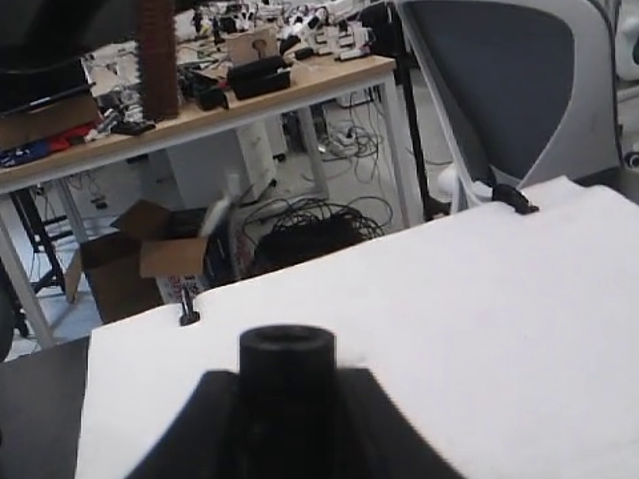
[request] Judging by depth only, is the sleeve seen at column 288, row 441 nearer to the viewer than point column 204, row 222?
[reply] Yes.
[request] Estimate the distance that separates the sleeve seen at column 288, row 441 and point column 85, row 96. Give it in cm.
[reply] 185.4 cm.
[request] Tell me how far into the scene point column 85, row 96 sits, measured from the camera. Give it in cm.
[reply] 179.0 cm.
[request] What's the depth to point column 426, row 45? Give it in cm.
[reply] 123.4 cm.
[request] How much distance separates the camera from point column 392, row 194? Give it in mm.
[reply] 2884 mm.
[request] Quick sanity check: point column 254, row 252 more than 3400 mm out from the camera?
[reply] No.
